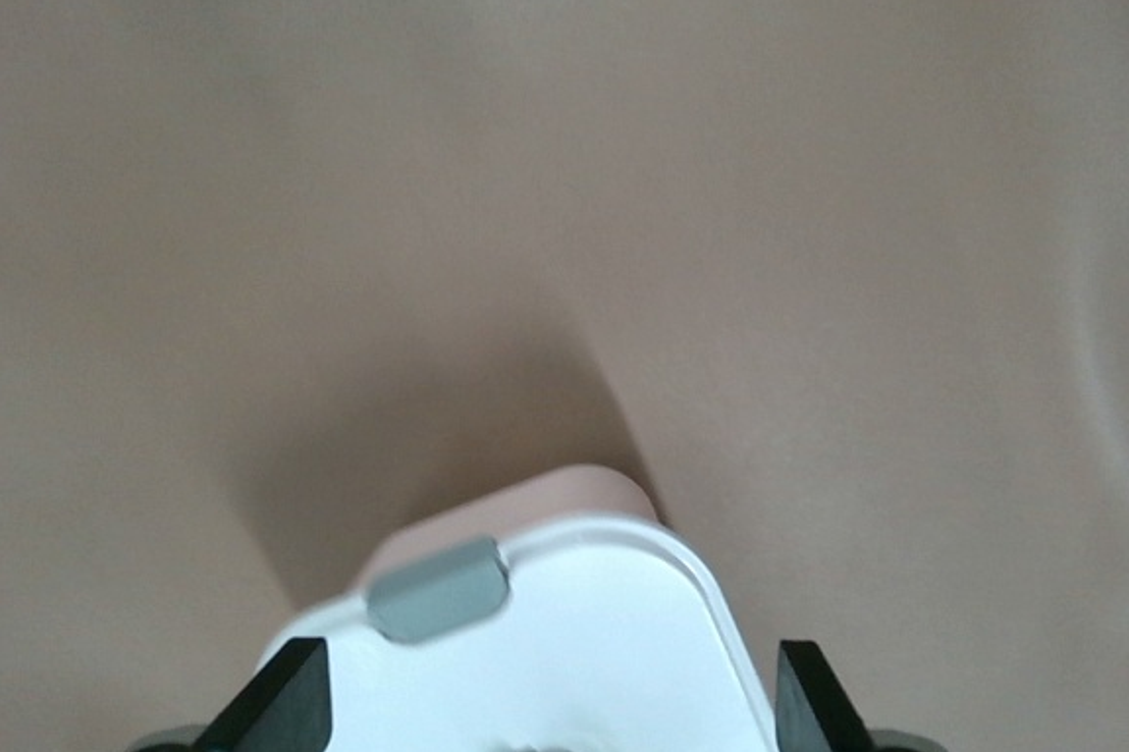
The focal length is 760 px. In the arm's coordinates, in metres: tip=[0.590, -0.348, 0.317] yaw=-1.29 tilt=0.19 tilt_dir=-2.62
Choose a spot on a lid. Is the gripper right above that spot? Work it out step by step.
Lid: pixel (595, 623)
Spot straight below the gripper: (560, 358)
Offset right in the image ≈ 0.014 m
Offset up in the image ≈ -0.092 m
Image right, in the arm's axes = (cos(yaw), sin(yaw)) = (cos(-1.29), sin(-1.29)) = (0.277, -0.961)
Image up, in the arm's axes = (-sin(yaw), cos(yaw)) = (0.961, 0.277)
Move = offset right * image right + offset up * image up = 0.014 * (0.277, -0.961) + (-0.092) * (0.961, 0.277) = (-0.085, -0.039) m
New position = tip + move = (0.590, -0.348) + (-0.085, -0.039) = (0.505, -0.387) m
Length of the move = sqrt((-0.085)^2 + (-0.039)^2) = 0.094 m
Lined up (within 0.02 m)? 0.094 >= 0.02, so no
